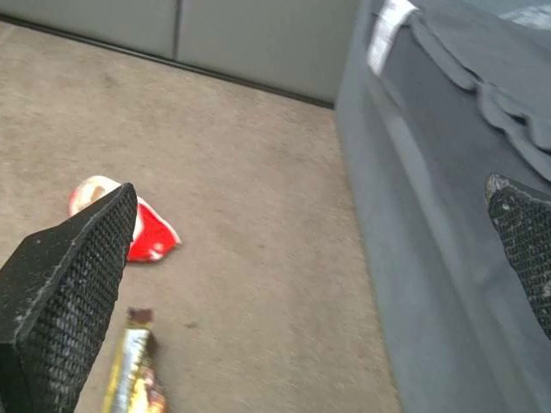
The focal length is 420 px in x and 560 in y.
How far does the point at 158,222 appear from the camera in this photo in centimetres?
65.2

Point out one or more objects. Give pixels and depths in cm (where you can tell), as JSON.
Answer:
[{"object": "red packet", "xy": [140, 228]}, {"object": "gold wrapper", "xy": [132, 409], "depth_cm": 44.2}]

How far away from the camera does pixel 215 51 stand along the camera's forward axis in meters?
1.083

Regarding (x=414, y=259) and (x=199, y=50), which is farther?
(x=199, y=50)

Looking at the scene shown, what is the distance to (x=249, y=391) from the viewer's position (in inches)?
20.95

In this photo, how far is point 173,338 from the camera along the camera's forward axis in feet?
1.828

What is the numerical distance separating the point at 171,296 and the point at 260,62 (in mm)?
629

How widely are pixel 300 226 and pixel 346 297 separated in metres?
0.144

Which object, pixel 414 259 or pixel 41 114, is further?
pixel 41 114

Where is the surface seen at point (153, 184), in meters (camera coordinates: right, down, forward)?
(-0.219, -0.029, 0.755)

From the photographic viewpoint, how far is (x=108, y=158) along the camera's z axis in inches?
30.61

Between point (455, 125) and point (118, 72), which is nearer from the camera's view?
point (455, 125)

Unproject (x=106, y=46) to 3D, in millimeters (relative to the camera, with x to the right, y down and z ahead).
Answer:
(-434, -308, 1063)

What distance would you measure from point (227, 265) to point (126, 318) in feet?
0.553

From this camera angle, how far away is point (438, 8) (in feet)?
1.946

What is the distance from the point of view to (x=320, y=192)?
866 mm

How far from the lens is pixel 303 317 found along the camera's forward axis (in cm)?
63.3

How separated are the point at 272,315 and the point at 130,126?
17.75 inches
